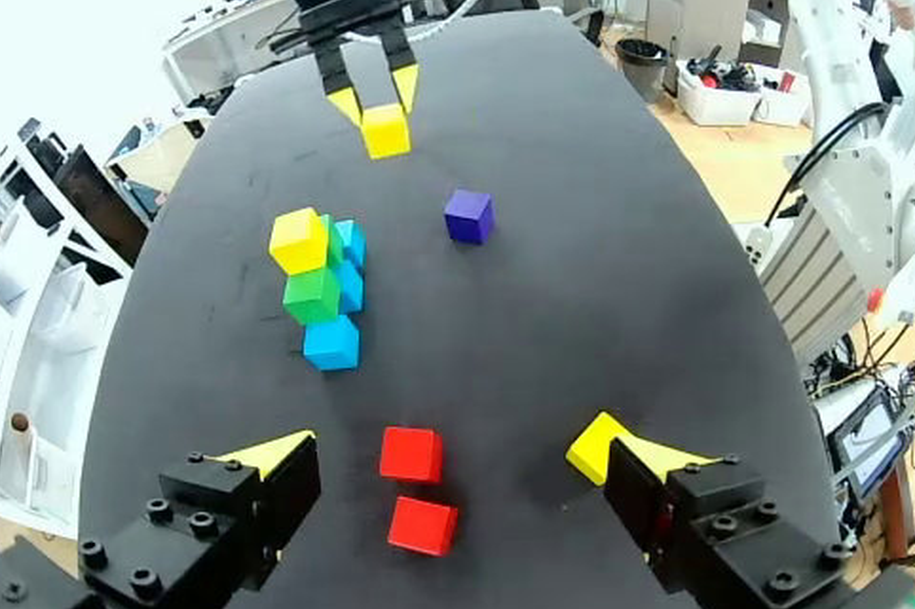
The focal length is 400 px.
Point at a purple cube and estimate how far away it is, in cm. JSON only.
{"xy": [469, 209], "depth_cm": 31.3}
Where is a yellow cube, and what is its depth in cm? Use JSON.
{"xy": [300, 236], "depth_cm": 24.2}
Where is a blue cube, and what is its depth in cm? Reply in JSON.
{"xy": [331, 342], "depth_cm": 26.6}
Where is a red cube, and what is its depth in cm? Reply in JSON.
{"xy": [424, 526], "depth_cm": 19.3}
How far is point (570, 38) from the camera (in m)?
0.547
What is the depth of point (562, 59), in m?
0.505
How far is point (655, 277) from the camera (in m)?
0.290
